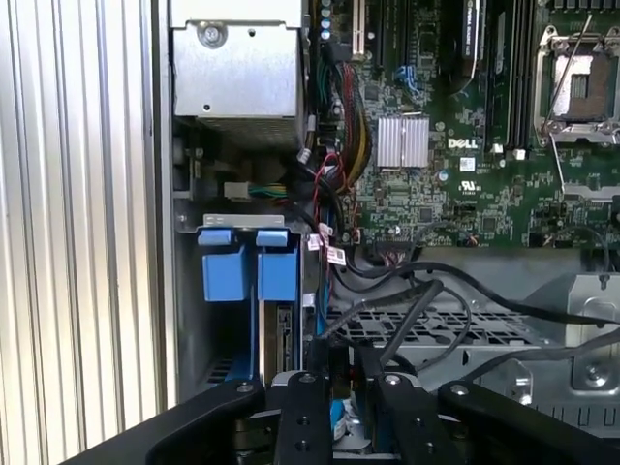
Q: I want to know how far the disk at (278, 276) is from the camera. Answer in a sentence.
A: It's about 8.3 inches away.
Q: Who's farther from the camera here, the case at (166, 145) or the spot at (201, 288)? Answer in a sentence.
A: The spot at (201, 288) is more distant.
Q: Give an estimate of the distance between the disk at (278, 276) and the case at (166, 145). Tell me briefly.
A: Straight line: 3.5 inches.
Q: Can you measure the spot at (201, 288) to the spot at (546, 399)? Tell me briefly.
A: Approximately 10.2 inches.
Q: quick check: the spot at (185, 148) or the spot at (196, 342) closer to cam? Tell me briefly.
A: The spot at (185, 148), by the look of it.
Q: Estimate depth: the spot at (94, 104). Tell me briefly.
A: Approximately 13.8 inches.
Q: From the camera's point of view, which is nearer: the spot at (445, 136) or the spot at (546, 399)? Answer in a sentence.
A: It looks like the spot at (546, 399) is nearer.
